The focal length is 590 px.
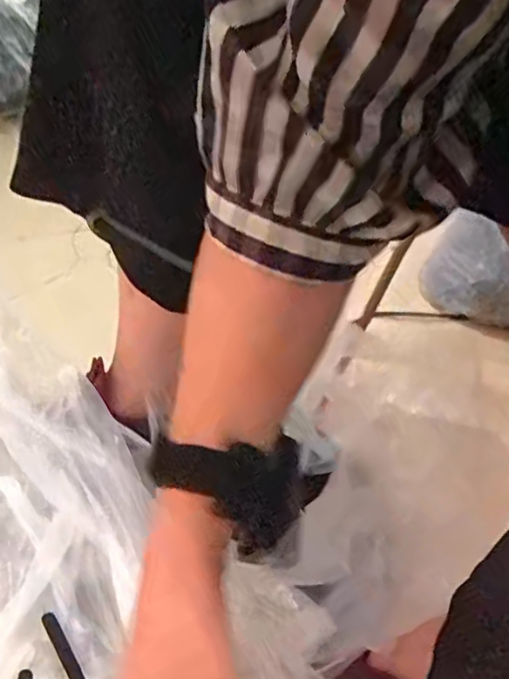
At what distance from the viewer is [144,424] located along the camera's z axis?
0.45 m

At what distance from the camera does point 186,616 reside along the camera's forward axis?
23.3 cm

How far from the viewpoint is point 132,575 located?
0.34m

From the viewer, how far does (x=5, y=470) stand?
0.42 metres

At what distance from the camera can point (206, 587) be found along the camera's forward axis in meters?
0.24

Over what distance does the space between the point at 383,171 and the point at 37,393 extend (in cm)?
25.2

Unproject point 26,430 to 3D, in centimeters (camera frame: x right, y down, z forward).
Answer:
(-15.2, 6.3, 37.4)

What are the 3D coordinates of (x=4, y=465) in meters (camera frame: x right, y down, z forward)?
(-0.190, 0.098, 0.418)

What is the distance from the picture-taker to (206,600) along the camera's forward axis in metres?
0.24

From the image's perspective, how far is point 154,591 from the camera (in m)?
0.24

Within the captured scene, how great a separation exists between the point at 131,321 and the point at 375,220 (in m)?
0.24

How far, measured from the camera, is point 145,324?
1.496 feet

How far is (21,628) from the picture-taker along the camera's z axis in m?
0.37

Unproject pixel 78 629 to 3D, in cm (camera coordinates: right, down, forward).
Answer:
(-13.1, 21.8, 38.9)
